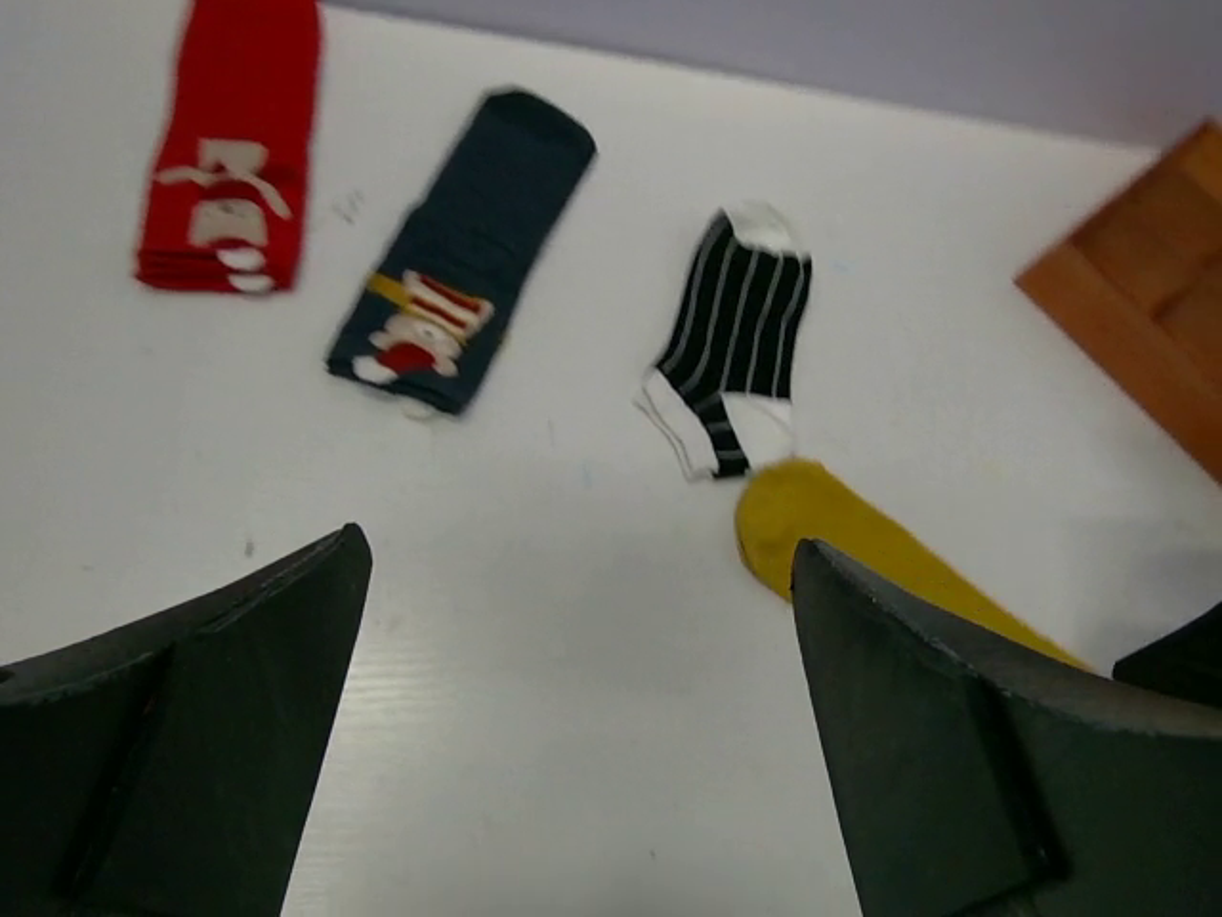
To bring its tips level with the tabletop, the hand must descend 23.6 cm.
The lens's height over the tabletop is 37.8 cm.
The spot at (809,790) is 0.0 cm above the tabletop.
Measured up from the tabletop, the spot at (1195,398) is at 3.2 cm.
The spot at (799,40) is 3.6 cm above the tabletop.
